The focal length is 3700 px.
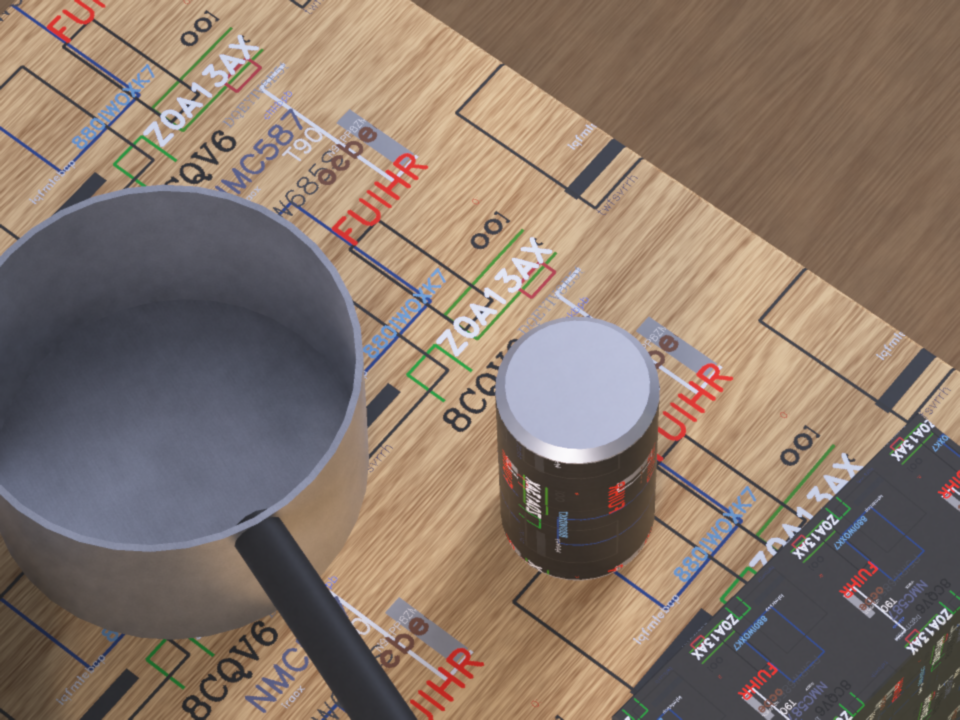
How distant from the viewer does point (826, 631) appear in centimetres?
131.9

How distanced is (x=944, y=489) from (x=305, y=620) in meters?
0.269

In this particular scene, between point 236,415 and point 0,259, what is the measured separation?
0.132 metres

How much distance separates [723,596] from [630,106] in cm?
121.2

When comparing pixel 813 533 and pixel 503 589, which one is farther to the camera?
pixel 503 589

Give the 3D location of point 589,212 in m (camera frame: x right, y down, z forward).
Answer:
(0.049, -0.066, 1.657)

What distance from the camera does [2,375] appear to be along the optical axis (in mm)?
1593

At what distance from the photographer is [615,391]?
147.8 cm

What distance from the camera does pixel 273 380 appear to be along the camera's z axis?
1.617 metres

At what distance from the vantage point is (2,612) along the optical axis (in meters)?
1.573

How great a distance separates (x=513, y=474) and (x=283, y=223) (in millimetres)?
147

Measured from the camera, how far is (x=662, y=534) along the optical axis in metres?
1.583

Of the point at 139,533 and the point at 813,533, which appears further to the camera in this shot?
the point at 139,533

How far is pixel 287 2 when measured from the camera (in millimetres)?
1713

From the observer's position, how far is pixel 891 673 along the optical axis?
131.1cm

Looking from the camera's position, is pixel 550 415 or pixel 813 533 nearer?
pixel 813 533

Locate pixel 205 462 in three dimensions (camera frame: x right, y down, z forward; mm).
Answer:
(-119, 44, 1600)

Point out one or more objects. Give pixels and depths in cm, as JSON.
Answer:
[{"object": "can", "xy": [577, 447], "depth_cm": 146.7}]
